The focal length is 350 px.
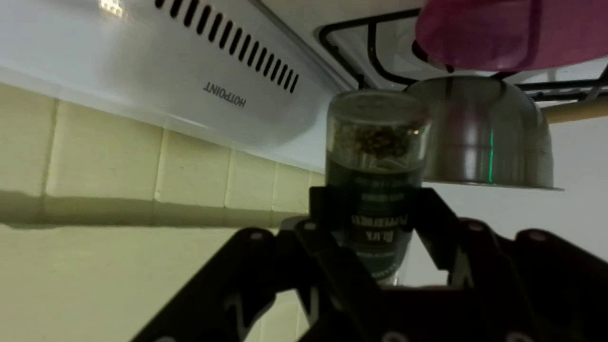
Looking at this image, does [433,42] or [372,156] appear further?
[433,42]

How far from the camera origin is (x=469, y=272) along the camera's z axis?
0.098m

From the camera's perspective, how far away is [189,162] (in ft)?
1.070

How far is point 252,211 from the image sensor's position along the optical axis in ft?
1.308

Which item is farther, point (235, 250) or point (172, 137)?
point (172, 137)

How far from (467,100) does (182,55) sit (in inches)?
8.44

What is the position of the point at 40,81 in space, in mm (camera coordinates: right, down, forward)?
(-142, -48, 185)

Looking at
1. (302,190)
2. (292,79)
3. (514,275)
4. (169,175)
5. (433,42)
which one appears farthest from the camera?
(302,190)

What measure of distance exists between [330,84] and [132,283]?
0.916 ft

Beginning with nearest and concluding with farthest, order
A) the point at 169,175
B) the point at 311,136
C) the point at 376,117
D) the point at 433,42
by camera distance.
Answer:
the point at 376,117 → the point at 433,42 → the point at 169,175 → the point at 311,136

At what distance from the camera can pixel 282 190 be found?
0.445m

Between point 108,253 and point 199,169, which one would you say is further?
point 199,169

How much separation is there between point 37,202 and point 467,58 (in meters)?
0.291

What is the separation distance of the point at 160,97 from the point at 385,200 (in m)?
0.173

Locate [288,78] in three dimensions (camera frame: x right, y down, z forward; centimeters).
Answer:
(-1.8, -9.0, 33.7)

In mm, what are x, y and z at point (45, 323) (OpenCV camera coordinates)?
(-165, 96, 221)

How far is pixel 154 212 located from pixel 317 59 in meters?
0.214

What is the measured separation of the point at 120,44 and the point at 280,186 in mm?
265

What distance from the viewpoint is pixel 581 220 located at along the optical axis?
22.23 inches

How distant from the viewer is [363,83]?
1.362 ft

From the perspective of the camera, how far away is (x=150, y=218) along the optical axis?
0.291 m

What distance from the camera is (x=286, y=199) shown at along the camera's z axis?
17.74 inches

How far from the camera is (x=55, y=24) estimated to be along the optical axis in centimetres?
17.8
